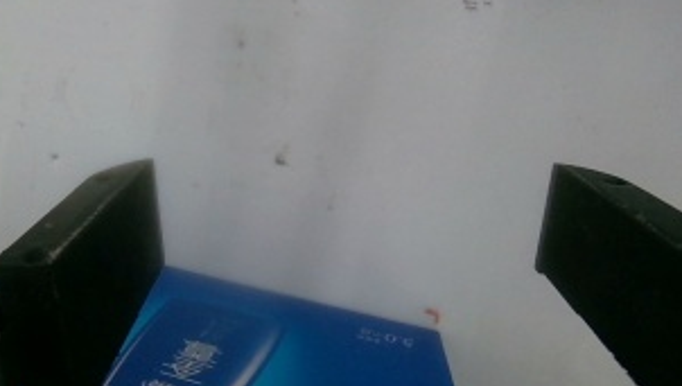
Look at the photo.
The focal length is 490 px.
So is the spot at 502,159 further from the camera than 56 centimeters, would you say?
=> No.
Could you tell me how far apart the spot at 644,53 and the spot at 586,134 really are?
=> Roughly 5.4 centimeters.
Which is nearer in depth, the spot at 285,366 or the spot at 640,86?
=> The spot at 285,366.
